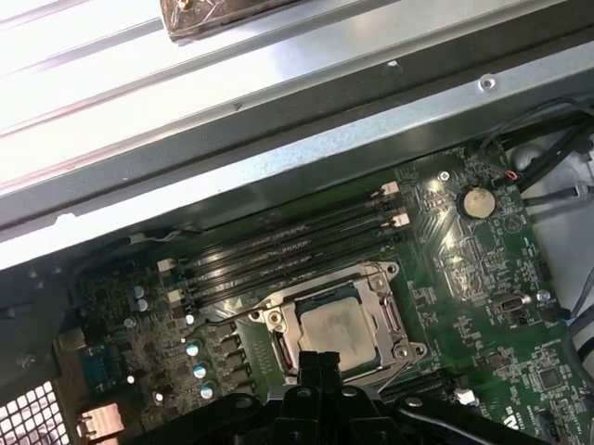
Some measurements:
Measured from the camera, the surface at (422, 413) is 4.0 inches away.
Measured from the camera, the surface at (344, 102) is 3.7 inches away.
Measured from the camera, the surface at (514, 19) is 3.7 inches away.
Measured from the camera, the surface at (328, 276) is 9.4 inches away.
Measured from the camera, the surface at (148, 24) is 10.8 inches away.
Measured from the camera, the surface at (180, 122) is 10.8 inches away.
